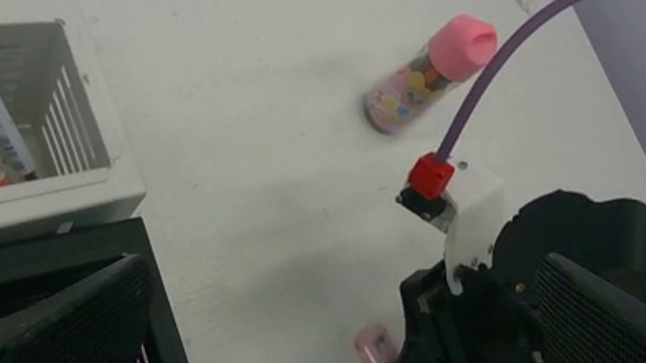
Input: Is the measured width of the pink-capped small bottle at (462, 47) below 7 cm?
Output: Yes.
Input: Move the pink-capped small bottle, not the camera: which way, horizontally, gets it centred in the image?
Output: Left.
